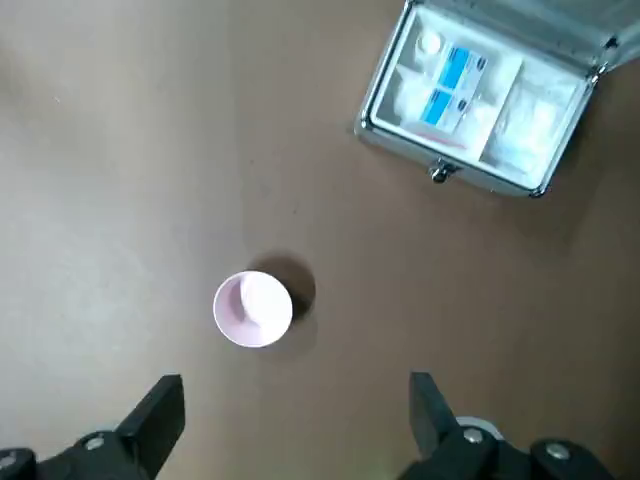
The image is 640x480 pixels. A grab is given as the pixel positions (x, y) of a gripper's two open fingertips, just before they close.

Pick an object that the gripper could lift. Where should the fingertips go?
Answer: [[234, 347], [254, 316]]

